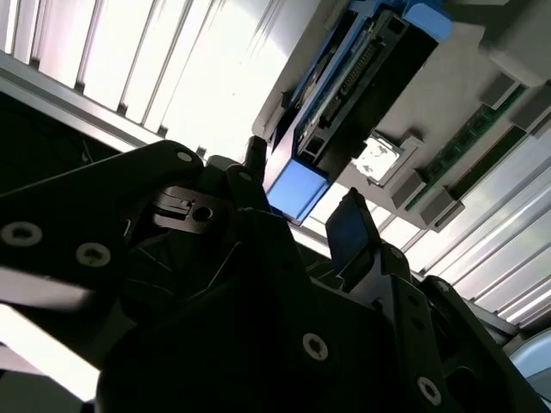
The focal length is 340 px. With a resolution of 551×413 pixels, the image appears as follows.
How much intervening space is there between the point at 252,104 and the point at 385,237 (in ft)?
0.648

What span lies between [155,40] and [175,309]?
27.1cm

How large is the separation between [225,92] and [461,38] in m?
0.190

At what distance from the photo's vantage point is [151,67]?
288 millimetres

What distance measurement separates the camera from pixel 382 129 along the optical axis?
294mm

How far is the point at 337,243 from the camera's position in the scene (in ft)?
0.465

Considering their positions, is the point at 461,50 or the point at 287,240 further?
the point at 461,50

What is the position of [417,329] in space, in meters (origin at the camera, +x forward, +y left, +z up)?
(0.084, -0.035, -0.031)

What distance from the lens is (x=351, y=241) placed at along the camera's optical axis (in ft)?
0.438

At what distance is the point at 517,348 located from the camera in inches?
16.16

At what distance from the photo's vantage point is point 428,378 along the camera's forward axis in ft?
0.232

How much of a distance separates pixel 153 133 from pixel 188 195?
24.4 cm

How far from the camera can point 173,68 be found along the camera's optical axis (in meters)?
0.287

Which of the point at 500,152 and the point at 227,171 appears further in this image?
the point at 500,152

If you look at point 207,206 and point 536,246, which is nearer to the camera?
point 207,206

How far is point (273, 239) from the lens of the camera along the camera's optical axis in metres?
0.086

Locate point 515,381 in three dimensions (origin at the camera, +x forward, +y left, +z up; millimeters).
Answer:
(90, -64, -47)

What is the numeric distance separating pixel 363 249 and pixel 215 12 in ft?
0.754

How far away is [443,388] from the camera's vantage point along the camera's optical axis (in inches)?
2.77

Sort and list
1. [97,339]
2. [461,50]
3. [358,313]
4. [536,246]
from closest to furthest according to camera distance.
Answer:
[97,339], [358,313], [461,50], [536,246]

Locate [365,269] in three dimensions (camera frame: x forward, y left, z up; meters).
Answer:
(0.122, -0.033, -0.023)

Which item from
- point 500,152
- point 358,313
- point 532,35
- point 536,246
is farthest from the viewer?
point 536,246

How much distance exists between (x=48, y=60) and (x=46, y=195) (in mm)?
290
